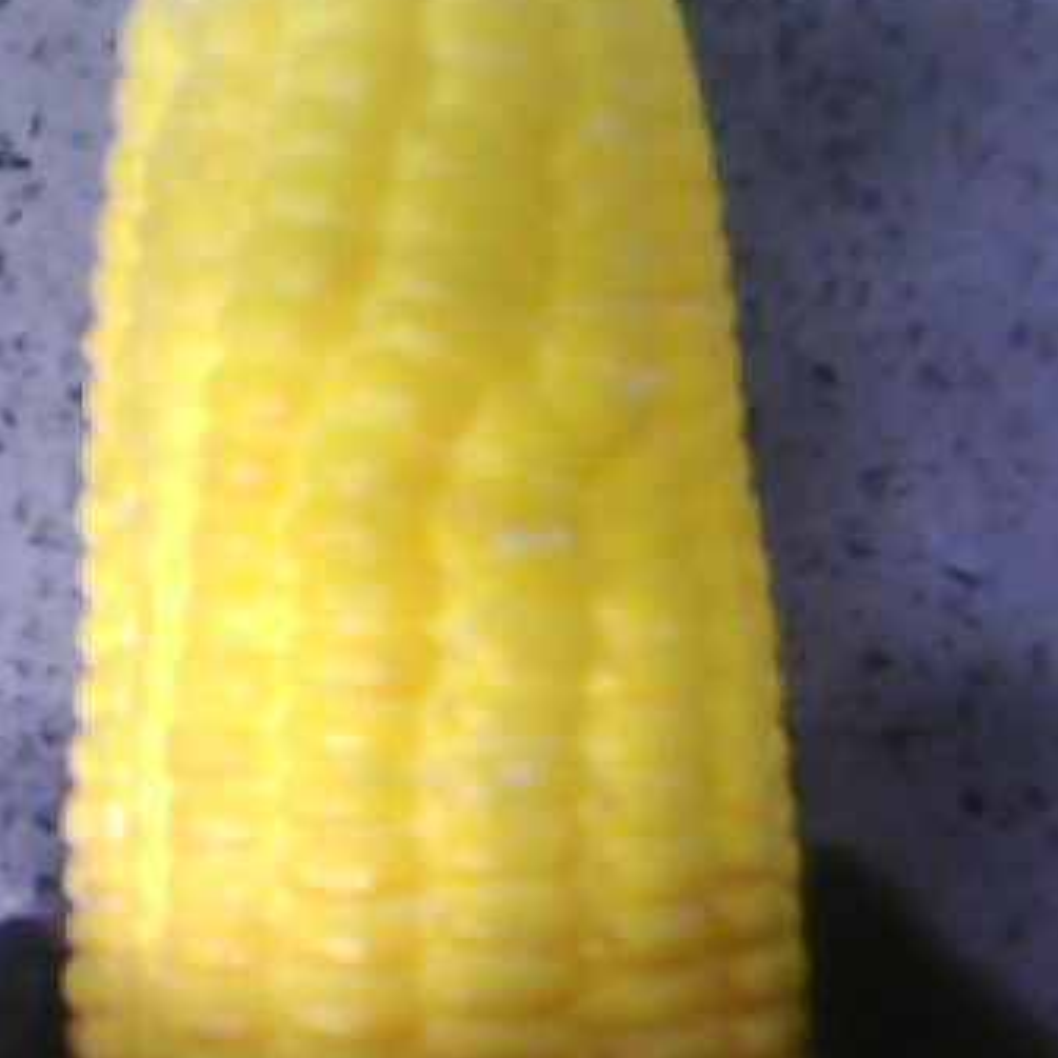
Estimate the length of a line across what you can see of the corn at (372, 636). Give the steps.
True size ≈ 4.3 cm
Opposite edges: (83, 642), (771, 629)
Size in pixels = √((771 - 83)² + (642 - 629)²) = 688 px
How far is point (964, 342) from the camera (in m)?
0.137
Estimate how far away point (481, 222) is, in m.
0.089
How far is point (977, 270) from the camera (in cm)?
13.7
